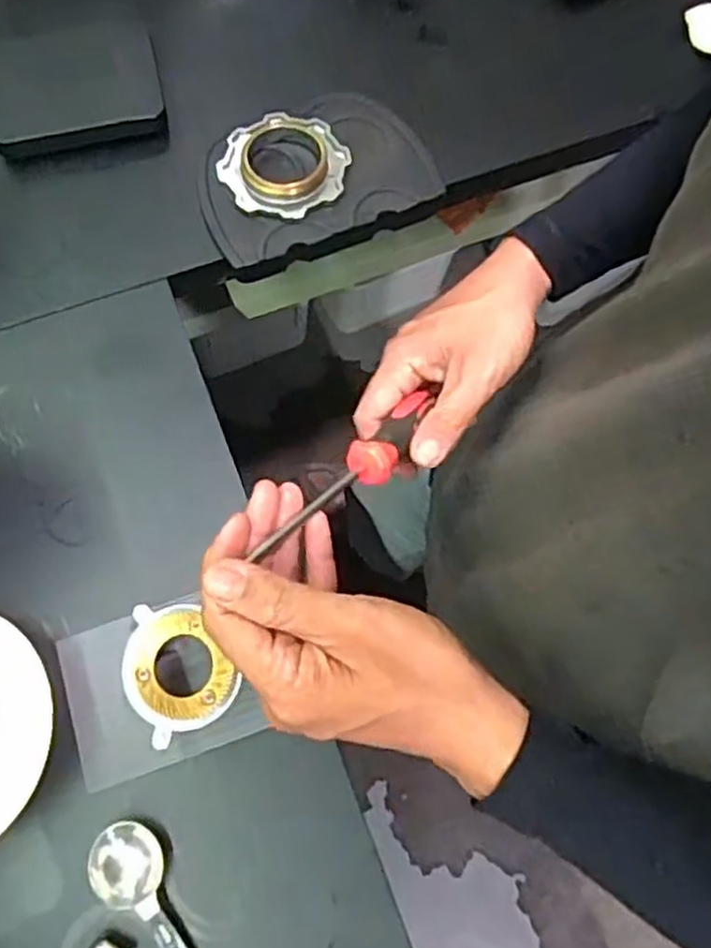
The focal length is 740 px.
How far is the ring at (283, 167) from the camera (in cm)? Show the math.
Endpoints: (214, 165), (351, 165)
Real size ≈ 12.1 cm
Size in the image = 351 − 214 = 137 px
Depth = focal length × real size ÷ size in the image = 740 × 12.1 ÷ 137 = 65.4 cm
